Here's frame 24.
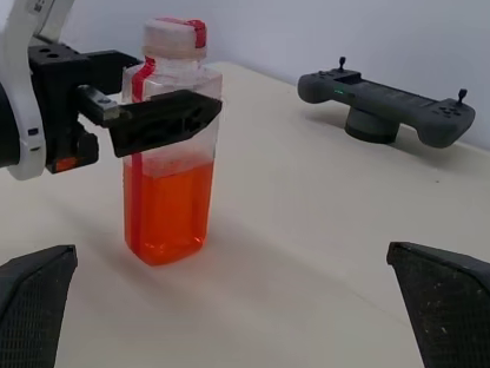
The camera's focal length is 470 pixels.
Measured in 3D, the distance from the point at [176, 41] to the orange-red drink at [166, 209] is 10.8 cm.
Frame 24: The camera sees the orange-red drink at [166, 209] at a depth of 31.0 cm.
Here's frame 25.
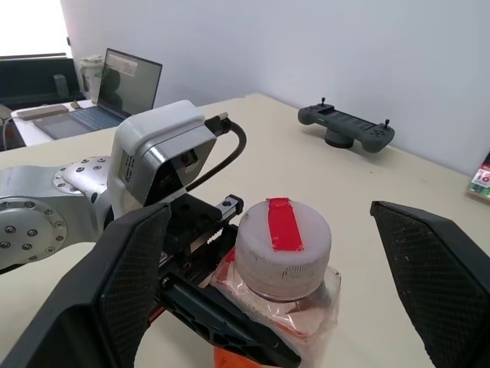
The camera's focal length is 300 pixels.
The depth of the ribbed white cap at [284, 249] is 11.2 cm.
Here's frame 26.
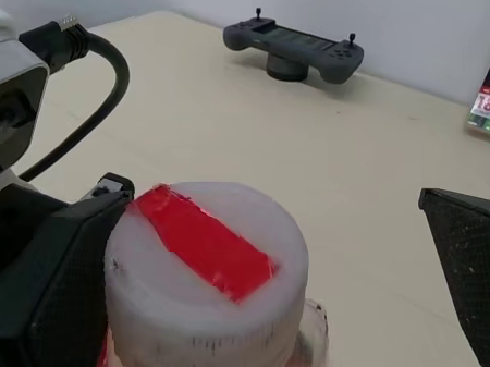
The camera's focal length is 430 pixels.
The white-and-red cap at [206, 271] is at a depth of 8.1 cm.
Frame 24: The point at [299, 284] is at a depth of 32.6 cm.
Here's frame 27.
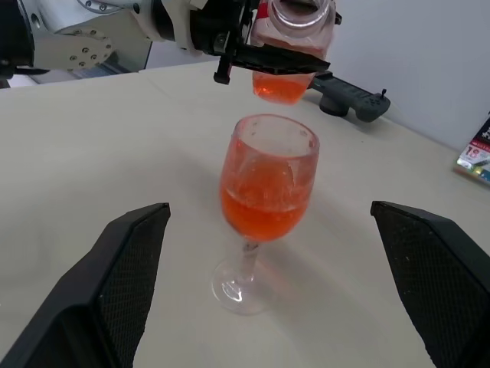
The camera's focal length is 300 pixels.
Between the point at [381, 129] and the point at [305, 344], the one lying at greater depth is the point at [381, 129].
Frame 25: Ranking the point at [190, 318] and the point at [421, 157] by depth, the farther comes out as the point at [421, 157].
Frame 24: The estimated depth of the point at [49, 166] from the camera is 25.2 cm.
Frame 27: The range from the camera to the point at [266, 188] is 20.2 cm.
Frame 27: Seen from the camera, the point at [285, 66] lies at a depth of 23.2 cm.
